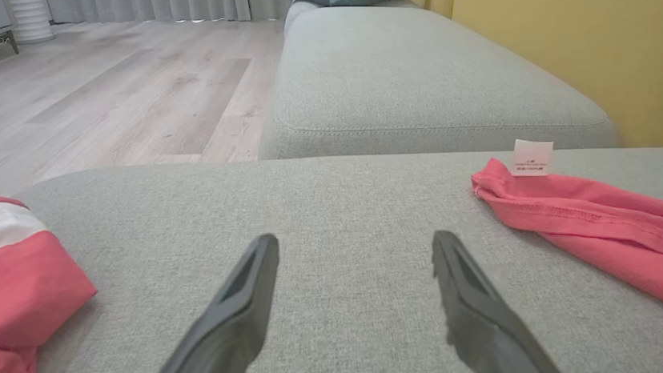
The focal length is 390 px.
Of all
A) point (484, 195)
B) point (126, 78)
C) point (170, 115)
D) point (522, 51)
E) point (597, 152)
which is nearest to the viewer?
point (484, 195)

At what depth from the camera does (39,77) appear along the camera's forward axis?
6.629 ft

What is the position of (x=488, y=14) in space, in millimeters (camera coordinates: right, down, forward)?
(465, -510, 1152)

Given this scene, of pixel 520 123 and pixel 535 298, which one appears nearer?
pixel 535 298

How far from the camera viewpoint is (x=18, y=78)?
2017 mm

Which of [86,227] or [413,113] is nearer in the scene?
[86,227]

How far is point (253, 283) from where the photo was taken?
86mm

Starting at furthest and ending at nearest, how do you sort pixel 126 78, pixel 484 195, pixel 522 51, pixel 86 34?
pixel 86 34 → pixel 126 78 → pixel 522 51 → pixel 484 195

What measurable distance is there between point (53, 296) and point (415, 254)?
0.663 feet

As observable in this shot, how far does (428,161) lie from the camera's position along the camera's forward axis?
1.280 feet

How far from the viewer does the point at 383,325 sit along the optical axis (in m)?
0.202

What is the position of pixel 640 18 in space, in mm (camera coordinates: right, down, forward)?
(487, -266, 590)

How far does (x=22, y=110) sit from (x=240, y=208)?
5.847ft

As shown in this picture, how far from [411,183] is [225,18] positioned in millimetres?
3598

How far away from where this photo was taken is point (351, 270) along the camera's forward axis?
9.46 inches

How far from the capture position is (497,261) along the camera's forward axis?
24.0cm

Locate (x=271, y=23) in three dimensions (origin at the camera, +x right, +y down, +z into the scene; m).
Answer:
(-0.495, -1.347, 3.339)

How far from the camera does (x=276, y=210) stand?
306 millimetres

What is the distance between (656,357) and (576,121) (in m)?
0.492

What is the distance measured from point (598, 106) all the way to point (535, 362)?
0.723m

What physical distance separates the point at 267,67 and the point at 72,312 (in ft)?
6.825

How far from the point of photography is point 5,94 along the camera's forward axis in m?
1.796

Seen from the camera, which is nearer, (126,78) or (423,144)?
(423,144)
